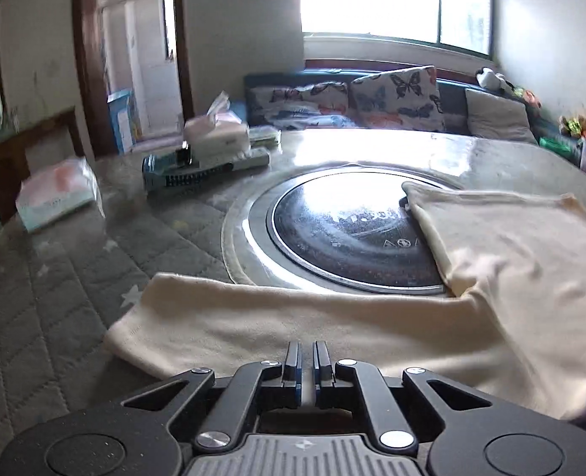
**Could you estimate how far the desk at [50, 314] is from the camera? Use metres.**
About 0.21 meters

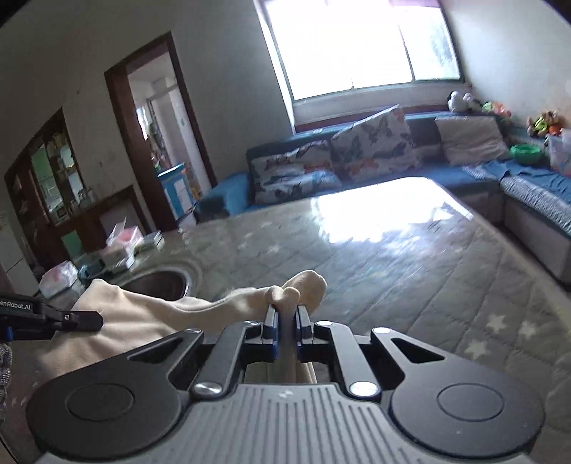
**Could you estimate how far the blue sofa at [429, 174] is from the camera? Use metres.**
About 1.55 meters

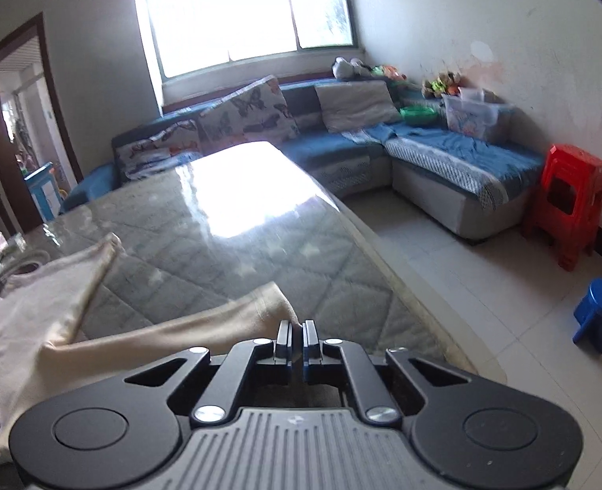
**Could you estimate how far the garment at [201, 323] is from the camera? Use metres.**
About 0.17 meters

